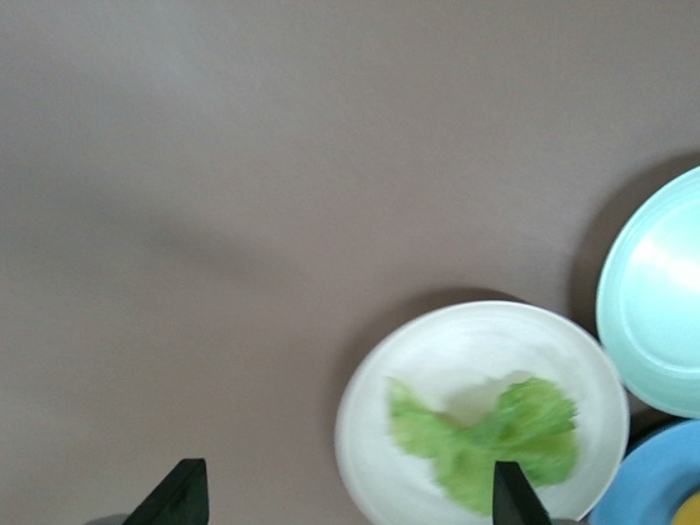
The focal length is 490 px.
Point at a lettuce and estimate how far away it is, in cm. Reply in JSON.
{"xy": [489, 431], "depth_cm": 39.6}
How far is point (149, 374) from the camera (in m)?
0.395
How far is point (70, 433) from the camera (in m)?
0.408
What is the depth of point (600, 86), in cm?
34.0
